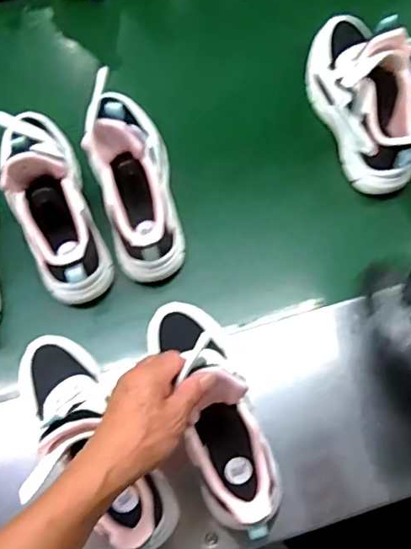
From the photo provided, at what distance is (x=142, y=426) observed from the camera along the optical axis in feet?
1.326

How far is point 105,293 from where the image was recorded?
26.63 inches

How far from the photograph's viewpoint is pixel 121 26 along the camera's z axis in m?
0.819

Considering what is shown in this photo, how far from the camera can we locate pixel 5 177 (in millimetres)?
580

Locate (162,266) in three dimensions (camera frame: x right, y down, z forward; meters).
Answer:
(-0.052, -0.006, 0.658)

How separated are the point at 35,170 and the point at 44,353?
0.647ft

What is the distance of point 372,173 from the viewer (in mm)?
688

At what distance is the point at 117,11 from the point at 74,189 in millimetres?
343

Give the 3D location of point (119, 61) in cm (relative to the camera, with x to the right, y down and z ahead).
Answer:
(-12.4, -30.2, 81.5)

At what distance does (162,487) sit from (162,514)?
2.8cm

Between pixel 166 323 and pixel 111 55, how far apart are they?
0.441 metres

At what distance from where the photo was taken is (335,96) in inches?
28.34

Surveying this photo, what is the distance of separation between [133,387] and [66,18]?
22.92 inches

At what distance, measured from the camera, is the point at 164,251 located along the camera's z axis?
0.639 m

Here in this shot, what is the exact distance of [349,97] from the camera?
0.697 metres

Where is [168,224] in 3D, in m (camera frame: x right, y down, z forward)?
(-0.043, -0.054, 0.632)

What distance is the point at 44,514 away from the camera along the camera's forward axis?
35.4 cm
